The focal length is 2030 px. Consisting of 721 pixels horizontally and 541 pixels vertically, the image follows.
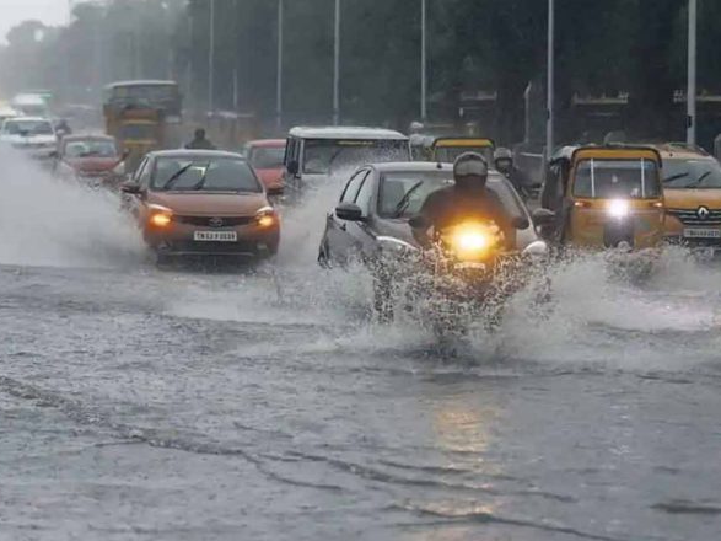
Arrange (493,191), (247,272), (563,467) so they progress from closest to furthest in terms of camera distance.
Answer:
(563,467) < (493,191) < (247,272)

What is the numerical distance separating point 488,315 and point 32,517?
641 cm

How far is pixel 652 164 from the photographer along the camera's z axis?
24297 millimetres

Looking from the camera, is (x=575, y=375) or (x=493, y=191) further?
(x=493, y=191)

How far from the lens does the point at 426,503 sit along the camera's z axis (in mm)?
8723

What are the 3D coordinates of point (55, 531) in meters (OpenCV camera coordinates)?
(-1.23, 1.05, 8.21)

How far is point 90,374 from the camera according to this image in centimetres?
1340

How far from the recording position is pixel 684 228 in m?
24.9

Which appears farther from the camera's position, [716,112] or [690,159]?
[716,112]

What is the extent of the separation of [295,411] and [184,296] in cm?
839

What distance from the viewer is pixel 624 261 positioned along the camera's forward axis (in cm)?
2281

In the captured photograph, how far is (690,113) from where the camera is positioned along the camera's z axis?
123ft

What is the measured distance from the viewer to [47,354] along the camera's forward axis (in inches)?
575

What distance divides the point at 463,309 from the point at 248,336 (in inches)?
87.1

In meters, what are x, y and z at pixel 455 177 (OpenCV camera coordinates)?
(0.70, -0.69, 15.10)

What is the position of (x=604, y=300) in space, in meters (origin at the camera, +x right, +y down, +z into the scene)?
(2.28, 0.28, 18.94)

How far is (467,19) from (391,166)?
39.3 meters

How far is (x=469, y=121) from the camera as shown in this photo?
2842 inches

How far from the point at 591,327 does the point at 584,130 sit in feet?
147

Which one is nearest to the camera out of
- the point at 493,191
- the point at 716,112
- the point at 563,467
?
the point at 563,467

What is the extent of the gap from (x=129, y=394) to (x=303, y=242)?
1389 centimetres

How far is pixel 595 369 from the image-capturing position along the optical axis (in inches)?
536
